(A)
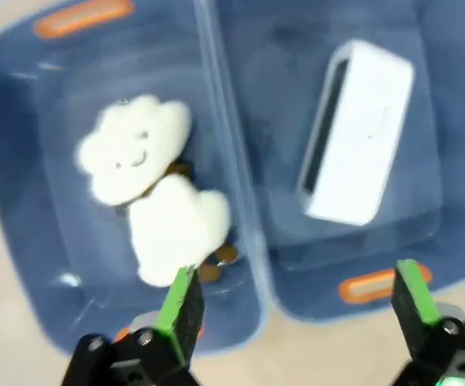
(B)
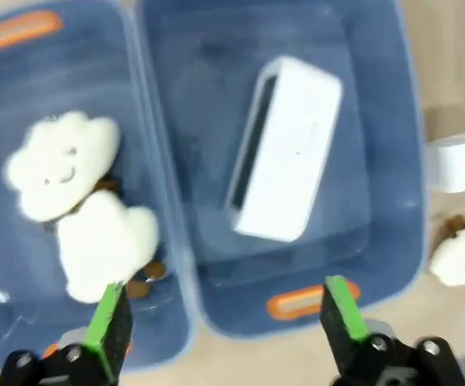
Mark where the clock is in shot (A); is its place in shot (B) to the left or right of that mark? left
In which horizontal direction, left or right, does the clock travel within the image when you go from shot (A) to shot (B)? left
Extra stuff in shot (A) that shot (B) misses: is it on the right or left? left
